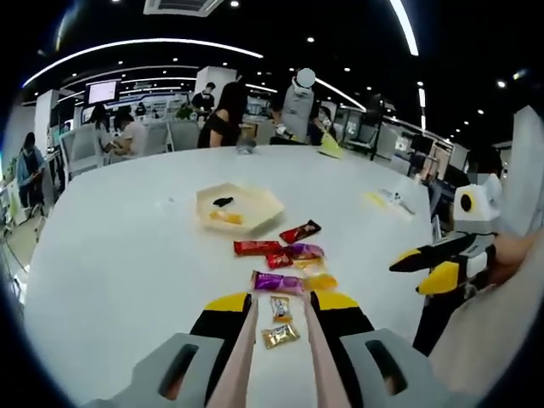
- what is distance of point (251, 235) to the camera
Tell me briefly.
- From the lens, point (251, 235) is about 36.0 centimeters away.
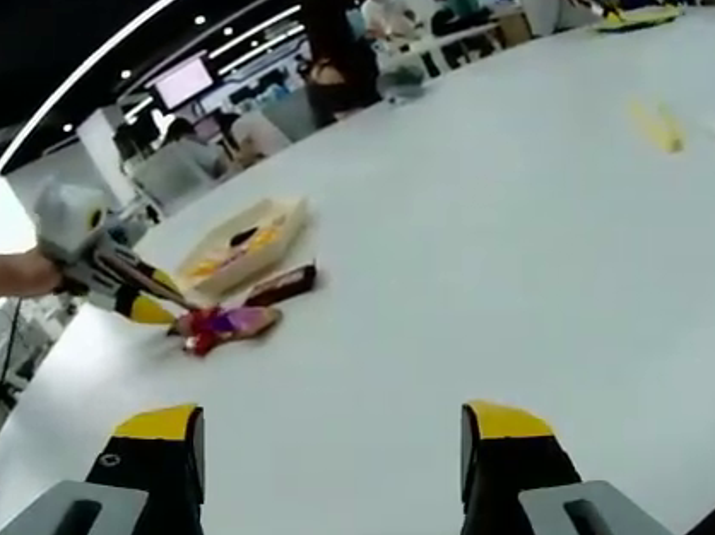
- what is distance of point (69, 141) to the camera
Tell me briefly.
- From the lens, point (69, 141) is about 403.1 centimeters away.
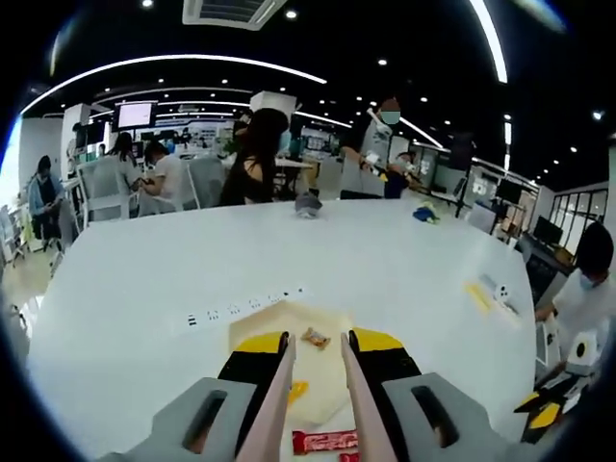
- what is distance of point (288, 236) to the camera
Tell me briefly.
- From the lens, point (288, 236) is about 65.3 centimeters away.
